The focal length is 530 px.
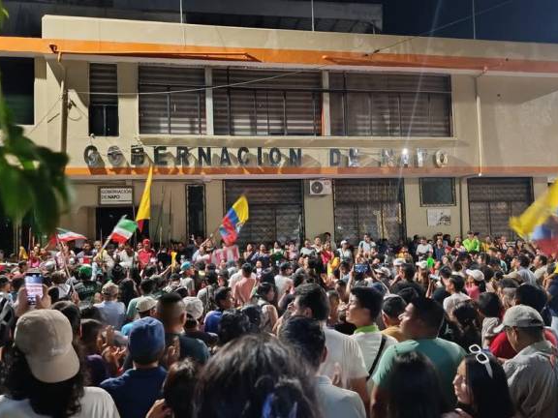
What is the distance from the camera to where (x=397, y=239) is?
20173mm

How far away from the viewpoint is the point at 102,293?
7.00 m

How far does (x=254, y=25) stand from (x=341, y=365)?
23065 millimetres

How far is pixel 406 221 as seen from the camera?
20.2m

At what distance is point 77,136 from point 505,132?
15.5 m

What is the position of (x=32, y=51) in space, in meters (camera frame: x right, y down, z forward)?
(-7.47, -4.77, 15.87)

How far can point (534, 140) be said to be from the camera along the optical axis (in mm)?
21154

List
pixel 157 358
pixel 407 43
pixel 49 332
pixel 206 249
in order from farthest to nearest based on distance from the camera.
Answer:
pixel 407 43 > pixel 206 249 > pixel 157 358 > pixel 49 332

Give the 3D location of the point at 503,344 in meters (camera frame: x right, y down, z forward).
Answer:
(1.82, 1.11, 4.43)

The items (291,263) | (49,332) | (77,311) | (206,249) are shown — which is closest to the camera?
(49,332)

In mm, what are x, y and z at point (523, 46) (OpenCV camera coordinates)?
(9153, -6082, 20403)

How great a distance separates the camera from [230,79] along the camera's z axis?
60.0 feet

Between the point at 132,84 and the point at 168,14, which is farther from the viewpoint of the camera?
the point at 168,14

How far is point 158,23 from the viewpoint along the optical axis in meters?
17.0

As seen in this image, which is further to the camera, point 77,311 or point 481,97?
point 481,97

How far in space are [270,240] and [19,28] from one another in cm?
1319

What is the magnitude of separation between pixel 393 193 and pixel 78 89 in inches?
461

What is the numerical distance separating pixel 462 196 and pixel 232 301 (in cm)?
1585

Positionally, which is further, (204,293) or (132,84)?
(132,84)

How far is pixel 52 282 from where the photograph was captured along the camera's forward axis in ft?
26.7

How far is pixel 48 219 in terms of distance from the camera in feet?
3.70

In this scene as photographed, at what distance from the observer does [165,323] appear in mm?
4212

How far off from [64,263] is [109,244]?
893 centimetres
